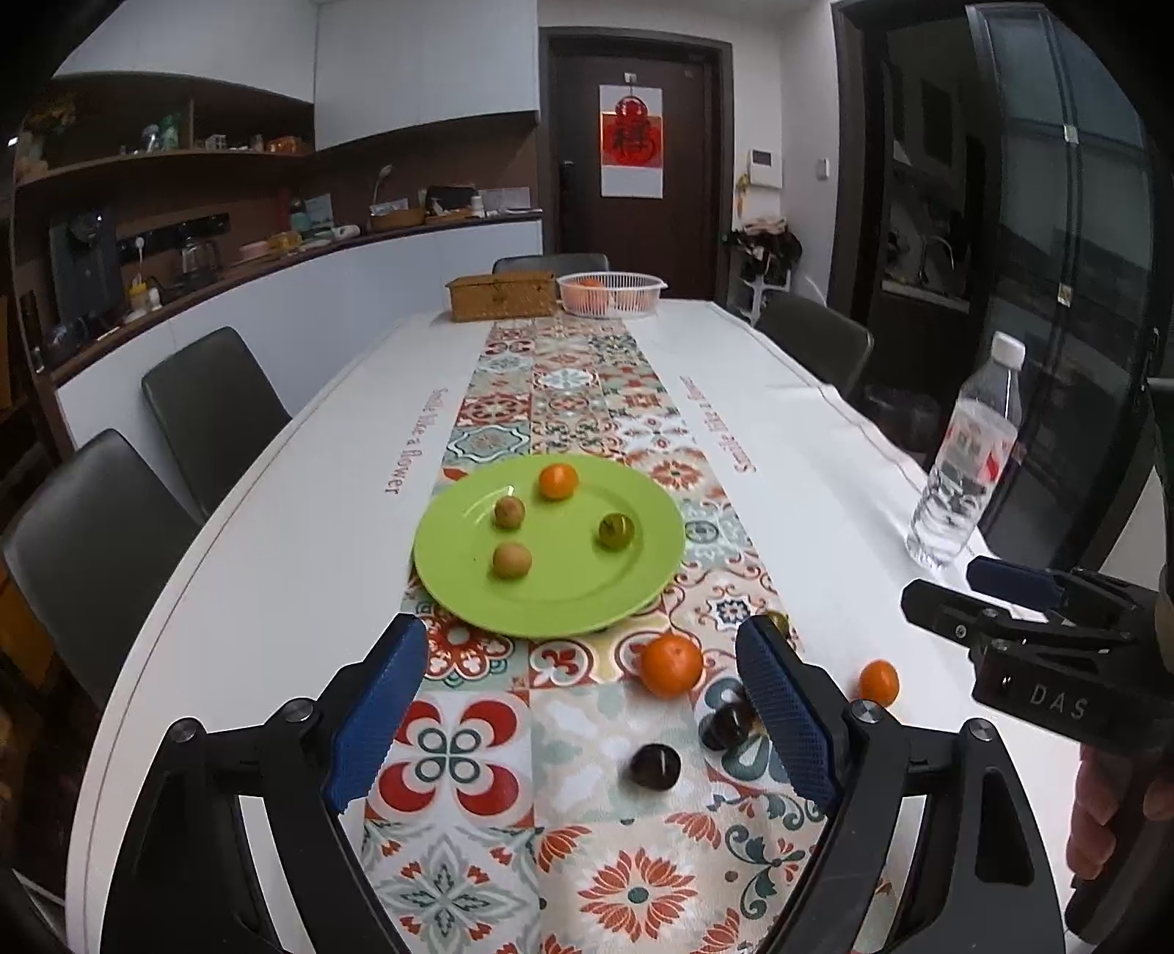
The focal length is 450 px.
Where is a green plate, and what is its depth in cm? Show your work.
Position in the image: (577, 588)
Edges: (414, 547), (684, 547)
Apparent span = 684 - 414 = 270 px
Physical span ≈ 21.3 cm
Depth = focal length * physical span / apparent span = 450 * 21.3 / 270 = 35.5 cm
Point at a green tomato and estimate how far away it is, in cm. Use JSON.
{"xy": [617, 528], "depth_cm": 34.9}
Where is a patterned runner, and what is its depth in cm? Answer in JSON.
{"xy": [507, 836], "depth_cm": 18.8}
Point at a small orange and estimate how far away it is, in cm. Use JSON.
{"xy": [670, 660], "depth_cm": 24.6}
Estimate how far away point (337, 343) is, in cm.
157.9
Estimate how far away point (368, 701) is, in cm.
7.9
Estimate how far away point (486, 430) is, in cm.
54.4
